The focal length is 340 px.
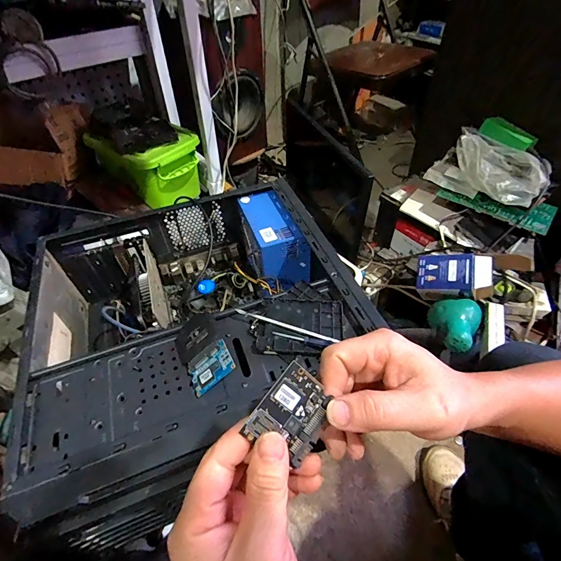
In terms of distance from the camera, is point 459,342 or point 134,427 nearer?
point 134,427

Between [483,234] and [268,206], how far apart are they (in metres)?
0.58

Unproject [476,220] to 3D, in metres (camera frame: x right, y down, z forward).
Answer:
(0.504, -0.156, 0.881)

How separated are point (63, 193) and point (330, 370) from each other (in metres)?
0.85

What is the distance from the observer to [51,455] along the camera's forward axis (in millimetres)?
330

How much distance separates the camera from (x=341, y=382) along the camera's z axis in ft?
0.76

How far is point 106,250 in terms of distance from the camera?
0.60 meters

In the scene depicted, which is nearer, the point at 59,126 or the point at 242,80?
the point at 59,126

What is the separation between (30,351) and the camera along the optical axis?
16.32 inches

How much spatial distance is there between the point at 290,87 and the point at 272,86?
0.336 feet

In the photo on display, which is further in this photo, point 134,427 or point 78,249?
point 78,249

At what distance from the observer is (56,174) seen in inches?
32.39

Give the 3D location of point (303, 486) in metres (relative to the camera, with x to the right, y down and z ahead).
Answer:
(0.015, 0.128, 0.213)

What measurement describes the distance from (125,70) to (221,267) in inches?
28.82

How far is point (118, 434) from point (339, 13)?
1.58m

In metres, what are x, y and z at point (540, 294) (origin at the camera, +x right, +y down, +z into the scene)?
(0.592, 0.031, 0.779)

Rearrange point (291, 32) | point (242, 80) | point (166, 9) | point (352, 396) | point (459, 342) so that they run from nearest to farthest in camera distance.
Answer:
point (352, 396) < point (459, 342) < point (166, 9) < point (242, 80) < point (291, 32)

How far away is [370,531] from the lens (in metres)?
0.67

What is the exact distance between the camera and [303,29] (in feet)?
4.13

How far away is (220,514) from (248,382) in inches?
7.71

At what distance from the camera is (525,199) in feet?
2.48

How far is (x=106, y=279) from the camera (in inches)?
25.34

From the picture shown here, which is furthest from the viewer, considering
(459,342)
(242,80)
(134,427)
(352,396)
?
(242,80)
